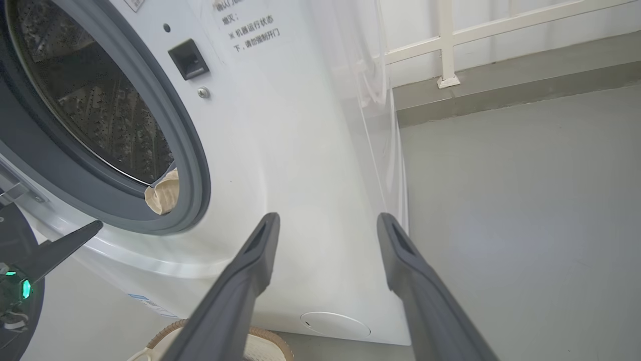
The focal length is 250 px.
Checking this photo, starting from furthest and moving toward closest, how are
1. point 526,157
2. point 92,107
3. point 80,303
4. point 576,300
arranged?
point 80,303
point 526,157
point 92,107
point 576,300

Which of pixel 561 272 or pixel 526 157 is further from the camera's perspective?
pixel 526 157

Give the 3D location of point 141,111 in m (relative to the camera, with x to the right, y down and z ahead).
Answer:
(-0.388, -0.150, 0.526)

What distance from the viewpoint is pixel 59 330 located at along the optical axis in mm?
633

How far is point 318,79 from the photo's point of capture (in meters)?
0.118

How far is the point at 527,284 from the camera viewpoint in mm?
356

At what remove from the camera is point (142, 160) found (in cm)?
48.9

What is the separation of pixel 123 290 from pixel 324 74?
1.917 feet

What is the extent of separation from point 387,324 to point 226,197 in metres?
0.236

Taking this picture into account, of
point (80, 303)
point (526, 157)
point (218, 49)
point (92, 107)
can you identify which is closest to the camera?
point (218, 49)

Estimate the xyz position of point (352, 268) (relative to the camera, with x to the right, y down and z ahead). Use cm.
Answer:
(2.9, 8.0, 22.4)

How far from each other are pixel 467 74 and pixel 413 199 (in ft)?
1.772

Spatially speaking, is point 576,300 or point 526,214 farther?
point 526,214

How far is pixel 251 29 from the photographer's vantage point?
0.113 m

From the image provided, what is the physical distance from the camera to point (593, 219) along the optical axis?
38.5 cm

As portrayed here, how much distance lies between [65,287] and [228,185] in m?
1.024

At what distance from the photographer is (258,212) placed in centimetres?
21.8

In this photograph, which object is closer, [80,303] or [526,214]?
[526,214]

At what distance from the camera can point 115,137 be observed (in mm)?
459

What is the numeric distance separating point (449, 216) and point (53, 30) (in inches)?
29.65

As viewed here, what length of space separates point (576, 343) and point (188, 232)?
0.492 m

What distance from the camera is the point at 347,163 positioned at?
0.145 meters

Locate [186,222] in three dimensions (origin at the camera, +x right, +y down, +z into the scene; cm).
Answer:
(-15.0, 4.7, 27.4)
